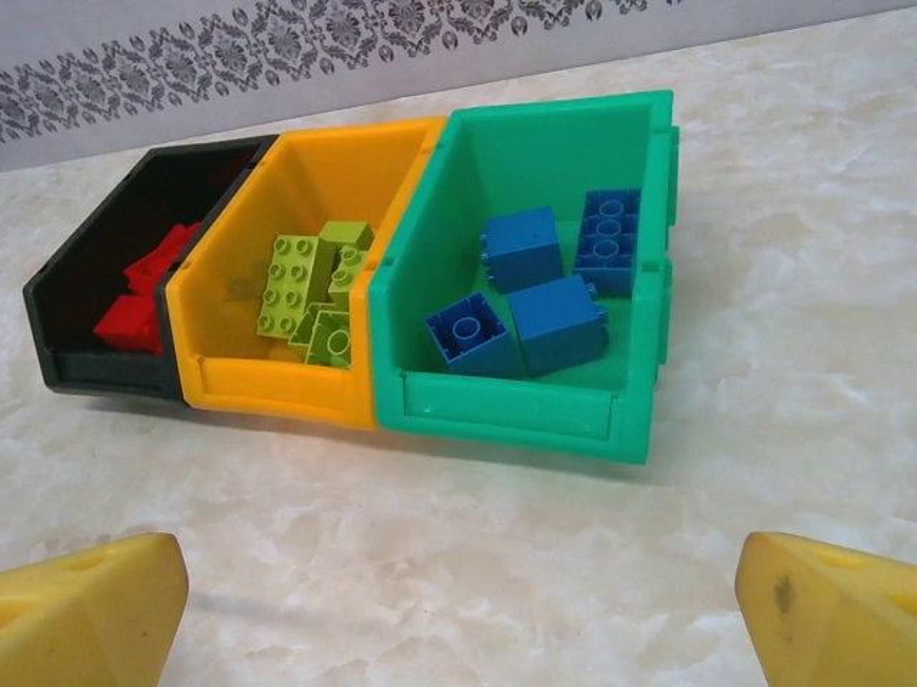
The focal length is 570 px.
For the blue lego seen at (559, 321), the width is 4.2 cm.
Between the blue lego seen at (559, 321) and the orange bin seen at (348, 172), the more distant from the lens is the orange bin.
